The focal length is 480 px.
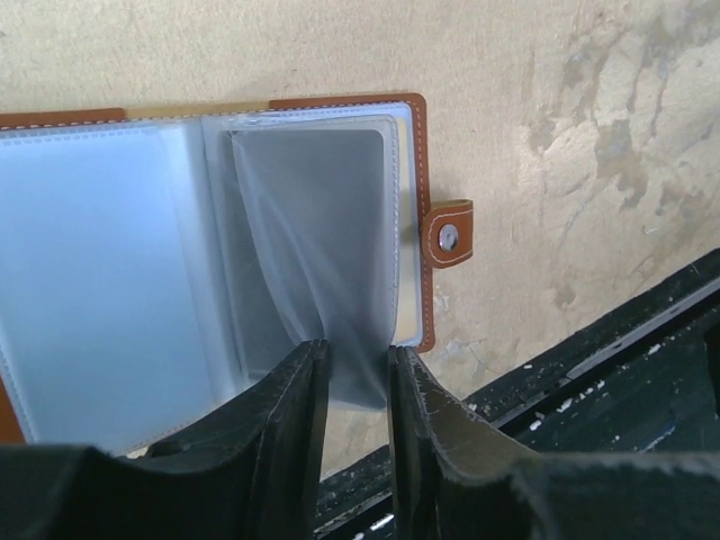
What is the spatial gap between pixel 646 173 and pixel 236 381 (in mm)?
218

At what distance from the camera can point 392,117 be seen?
0.576ft

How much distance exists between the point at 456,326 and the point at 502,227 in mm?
48

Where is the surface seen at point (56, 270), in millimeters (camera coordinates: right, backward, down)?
(-88, -144, 0)

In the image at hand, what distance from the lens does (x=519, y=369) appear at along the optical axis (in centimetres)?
23.7

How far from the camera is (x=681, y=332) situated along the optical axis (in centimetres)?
27.7

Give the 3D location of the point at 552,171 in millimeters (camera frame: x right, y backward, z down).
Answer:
(87, -214, -44)

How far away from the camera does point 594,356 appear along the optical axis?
0.849 ft

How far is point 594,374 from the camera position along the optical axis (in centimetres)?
26.1

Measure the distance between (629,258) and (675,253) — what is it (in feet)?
0.126

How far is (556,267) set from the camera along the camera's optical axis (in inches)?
9.01

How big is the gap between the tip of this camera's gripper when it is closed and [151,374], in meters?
0.069

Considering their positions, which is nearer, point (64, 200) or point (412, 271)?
point (64, 200)

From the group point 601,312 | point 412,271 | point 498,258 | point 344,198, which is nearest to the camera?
point 344,198

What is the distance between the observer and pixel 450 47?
181 millimetres

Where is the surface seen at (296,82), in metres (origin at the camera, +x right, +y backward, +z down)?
(-0.021, -0.163, -0.063)

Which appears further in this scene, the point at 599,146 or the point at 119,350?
the point at 599,146

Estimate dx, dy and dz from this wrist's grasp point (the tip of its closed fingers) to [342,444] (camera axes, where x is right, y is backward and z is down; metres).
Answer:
(-0.007, -0.057, 0.049)

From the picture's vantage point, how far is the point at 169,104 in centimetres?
15.0

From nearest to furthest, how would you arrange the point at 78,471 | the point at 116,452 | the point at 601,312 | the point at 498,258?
the point at 78,471, the point at 116,452, the point at 498,258, the point at 601,312

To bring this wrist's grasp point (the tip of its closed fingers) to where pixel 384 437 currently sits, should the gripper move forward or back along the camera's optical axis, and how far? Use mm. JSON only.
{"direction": "forward", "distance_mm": 65}

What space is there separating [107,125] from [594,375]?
0.255m

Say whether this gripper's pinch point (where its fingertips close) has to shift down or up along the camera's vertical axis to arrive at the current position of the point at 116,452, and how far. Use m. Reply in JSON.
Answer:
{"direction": "down", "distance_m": 0.035}

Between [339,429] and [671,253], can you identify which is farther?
[671,253]

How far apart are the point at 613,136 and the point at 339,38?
0.141 meters

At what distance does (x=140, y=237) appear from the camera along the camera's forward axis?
0.150 metres

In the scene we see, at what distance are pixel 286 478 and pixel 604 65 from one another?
0.218 meters
